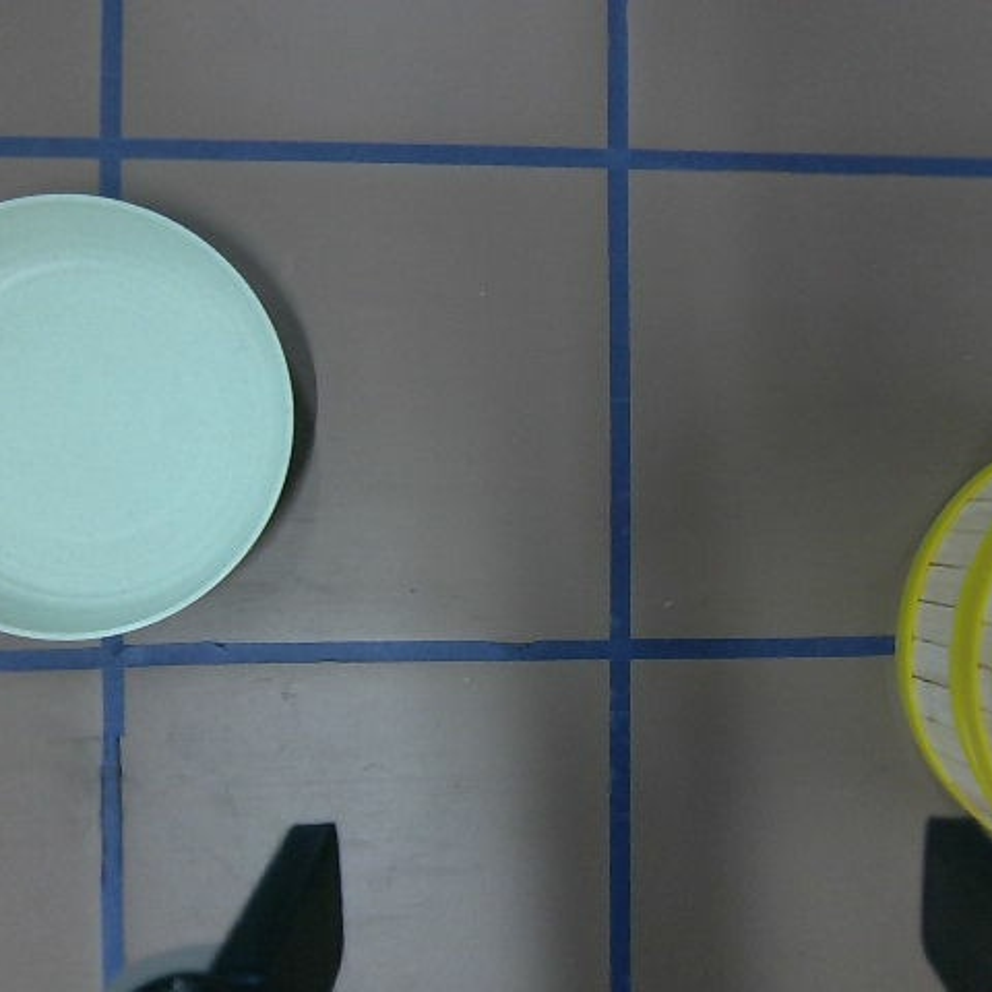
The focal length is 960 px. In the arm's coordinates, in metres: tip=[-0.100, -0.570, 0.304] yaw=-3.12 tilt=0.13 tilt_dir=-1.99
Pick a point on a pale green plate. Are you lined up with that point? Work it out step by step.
Pale green plate: at (87, 397)
Where the gripper would land: (542, 625)
Error right in the picture: about -0.214 m
Error up in the picture: about 0.111 m
Picture right, in the arm's axes = (cos(yaw), sin(yaw)) = (cos(-3.12), sin(-3.12)) = (-1.000, -0.022)
Picture up, in the arm's axes = (-sin(yaw), cos(yaw)) = (0.022, -1.000)
Move = error right * picture right + error up * picture up = -0.214 * (-1.000, -0.022) + 0.111 * (0.022, -1.000) = (0.216, -0.106) m
New position = tip + move = (-0.100, -0.570) + (0.216, -0.106) = (0.116, -0.676) m
Distance to move = sqrt(0.216^2 + (-0.106)^2) = 0.241 m
Lined up (within 0.02 m)? 0.241 >= 0.02, so no
